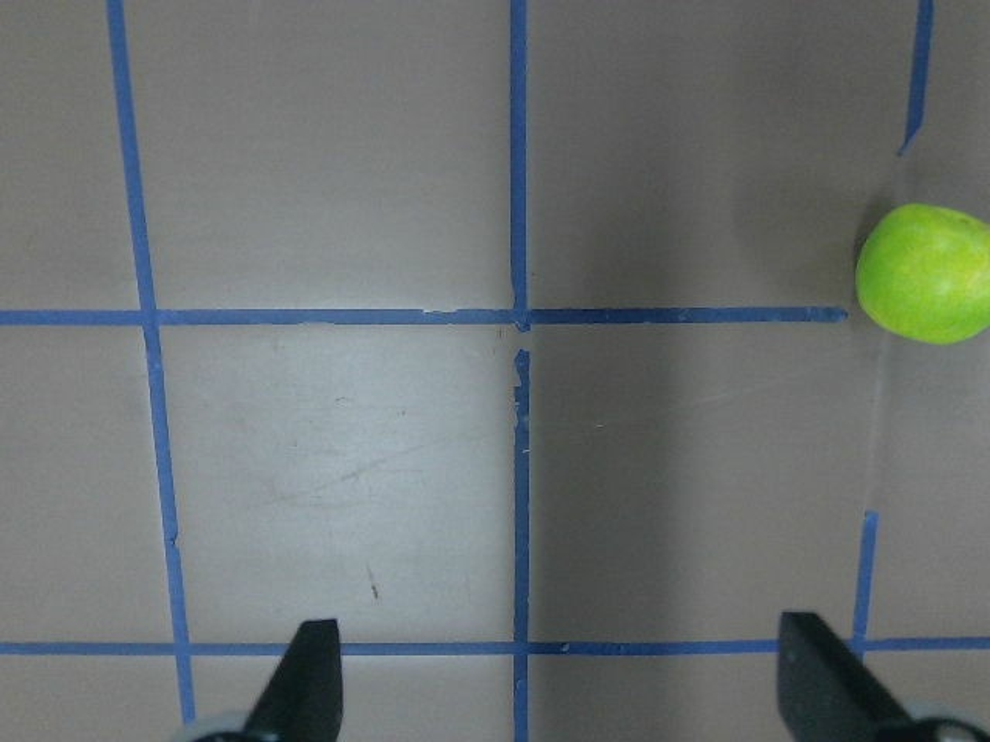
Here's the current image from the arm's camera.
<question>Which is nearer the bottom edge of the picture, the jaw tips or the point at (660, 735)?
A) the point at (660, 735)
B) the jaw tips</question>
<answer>A</answer>
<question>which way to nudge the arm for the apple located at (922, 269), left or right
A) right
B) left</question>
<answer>A</answer>
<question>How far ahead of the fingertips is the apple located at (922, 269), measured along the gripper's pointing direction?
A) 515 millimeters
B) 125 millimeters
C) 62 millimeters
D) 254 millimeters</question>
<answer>D</answer>
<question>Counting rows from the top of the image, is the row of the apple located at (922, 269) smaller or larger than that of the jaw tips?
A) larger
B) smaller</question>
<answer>B</answer>
